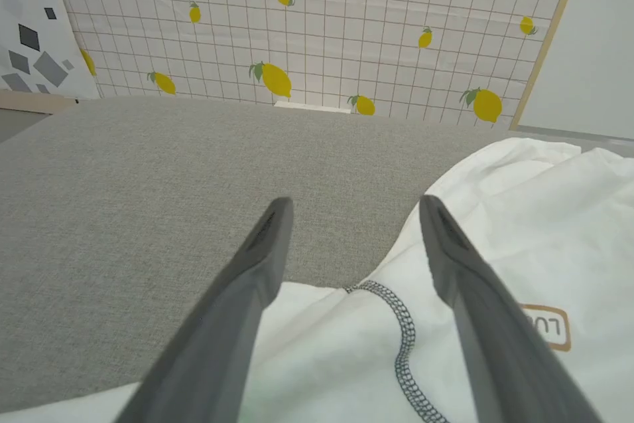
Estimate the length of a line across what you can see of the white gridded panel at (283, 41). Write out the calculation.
Actual span ≈ 127.0 cm
Opposite edges: (77, 41), (546, 41)
Apparent span = 546 − 77 = 469 px
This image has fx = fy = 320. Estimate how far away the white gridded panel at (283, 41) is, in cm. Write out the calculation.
Depth = focal length × actual span ÷ apparent span = 320 × 127.0 ÷ 469 = 86.7 cm
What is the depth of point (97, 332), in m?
0.17
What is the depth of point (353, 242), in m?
0.23
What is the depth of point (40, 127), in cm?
35.8
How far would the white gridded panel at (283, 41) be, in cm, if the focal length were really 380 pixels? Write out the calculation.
Depth = focal length × actual span ÷ apparent span = 380 × 127.0 ÷ 469 = 102.9 cm
